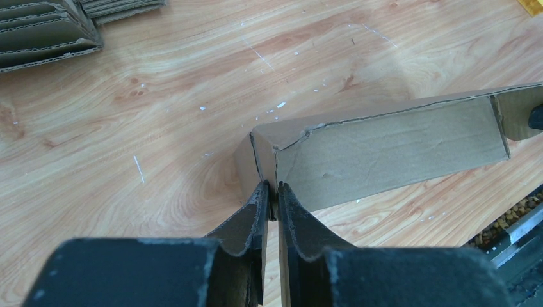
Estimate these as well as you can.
Prompt: The box at x=397, y=147 is less than 40 cm from camera, true? Return a boolean.
Response: true

Prompt: Looking at this photo, is the spot at x=190, y=164 farther from the camera than the spot at x=70, y=46? Return a boolean.
Response: true

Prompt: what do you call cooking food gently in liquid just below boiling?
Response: simmering

Prompt: Determine the distance from the spot at x=178, y=58 to the box at x=397, y=147.
Response: Somewhere around 18.9 cm.

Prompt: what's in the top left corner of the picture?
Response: it's some folded or stacked brown cardboard.

Prompt: Find the depth of the spot at x=180, y=36.
Response: Close to 23.9 cm.

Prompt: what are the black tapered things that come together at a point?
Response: gripper fingers

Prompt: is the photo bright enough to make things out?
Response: yes, it's evenly lit and easy to see, though a little soft on fine detail.

